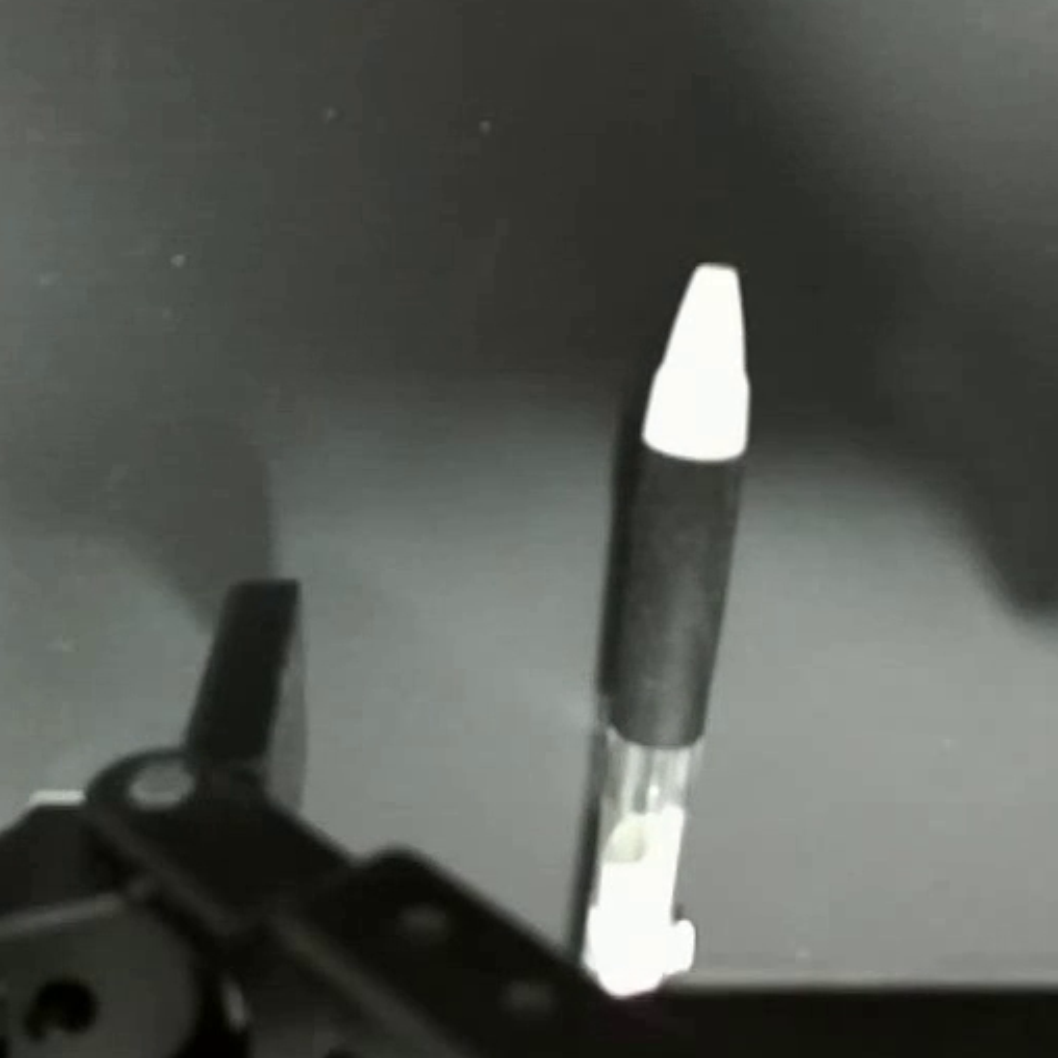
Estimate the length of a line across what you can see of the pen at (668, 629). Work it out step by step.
Real span ≈ 1.4 cm
Endpoints: (600, 622), (722, 635)
Apparent span = √((722 − 600)² + (635 − 622)²) = 123 px
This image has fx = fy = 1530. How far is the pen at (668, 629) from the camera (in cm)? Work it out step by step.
Depth = focal length × real span ÷ apparent span = 1530 × 1.4 ÷ 123 = 17.4 cm
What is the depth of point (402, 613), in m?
0.176
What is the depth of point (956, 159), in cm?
16.0
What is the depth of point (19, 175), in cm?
15.4
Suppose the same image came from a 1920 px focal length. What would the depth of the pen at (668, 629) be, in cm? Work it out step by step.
Depth = focal length × real span ÷ apparent span = 1920 × 1.4 ÷ 123 = 21.9 cm
